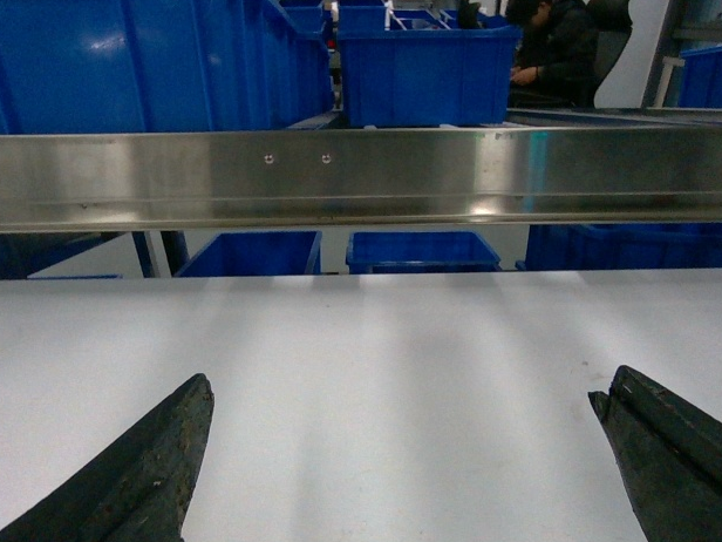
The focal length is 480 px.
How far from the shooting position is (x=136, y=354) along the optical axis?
454mm

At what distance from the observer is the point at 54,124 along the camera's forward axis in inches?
18.94

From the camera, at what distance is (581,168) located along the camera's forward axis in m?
0.484

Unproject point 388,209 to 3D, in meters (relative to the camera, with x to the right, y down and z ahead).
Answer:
(0.029, -0.063, 0.499)

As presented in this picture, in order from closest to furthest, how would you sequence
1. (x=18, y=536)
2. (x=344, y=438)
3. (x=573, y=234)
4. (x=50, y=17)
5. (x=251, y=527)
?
(x=18, y=536), (x=251, y=527), (x=344, y=438), (x=50, y=17), (x=573, y=234)

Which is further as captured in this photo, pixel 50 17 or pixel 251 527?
pixel 50 17

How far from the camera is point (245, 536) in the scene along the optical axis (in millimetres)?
289

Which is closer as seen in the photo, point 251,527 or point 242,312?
point 251,527

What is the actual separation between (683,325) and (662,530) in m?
0.484

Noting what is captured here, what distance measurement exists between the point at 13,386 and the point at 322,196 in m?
0.327

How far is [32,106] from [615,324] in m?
0.621

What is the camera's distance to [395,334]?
47.5cm

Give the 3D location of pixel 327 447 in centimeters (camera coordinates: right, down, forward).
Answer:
(-2.5, 13.2, 35.1)

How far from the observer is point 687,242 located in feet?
2.681

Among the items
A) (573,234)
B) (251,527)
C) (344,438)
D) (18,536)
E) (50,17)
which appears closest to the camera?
(18,536)

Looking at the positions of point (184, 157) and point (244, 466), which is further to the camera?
point (184, 157)

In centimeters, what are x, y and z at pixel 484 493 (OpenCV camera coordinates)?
(8.3, 15.0, 31.4)

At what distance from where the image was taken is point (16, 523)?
0.206 feet

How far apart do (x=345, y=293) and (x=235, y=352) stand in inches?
5.70

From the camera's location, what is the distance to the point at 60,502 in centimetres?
6.6

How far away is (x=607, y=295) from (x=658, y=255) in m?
0.391

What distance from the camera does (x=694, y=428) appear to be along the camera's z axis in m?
0.076

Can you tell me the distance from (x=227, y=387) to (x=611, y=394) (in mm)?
365
